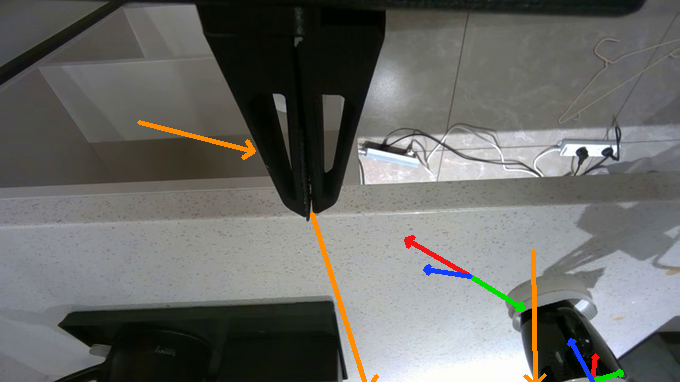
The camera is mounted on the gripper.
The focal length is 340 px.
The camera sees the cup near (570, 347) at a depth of 0.36 metres.
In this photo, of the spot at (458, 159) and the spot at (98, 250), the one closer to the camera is the spot at (98, 250).
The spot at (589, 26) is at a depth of 1.09 metres.
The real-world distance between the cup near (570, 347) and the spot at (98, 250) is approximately 0.50 metres.
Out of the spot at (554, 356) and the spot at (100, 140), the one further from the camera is the spot at (100, 140).
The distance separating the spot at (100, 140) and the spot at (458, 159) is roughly 1.21 metres.
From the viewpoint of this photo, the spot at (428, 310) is 0.43 metres away.
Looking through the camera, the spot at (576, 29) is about 1.10 metres away.
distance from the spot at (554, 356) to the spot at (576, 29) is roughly 1.15 metres
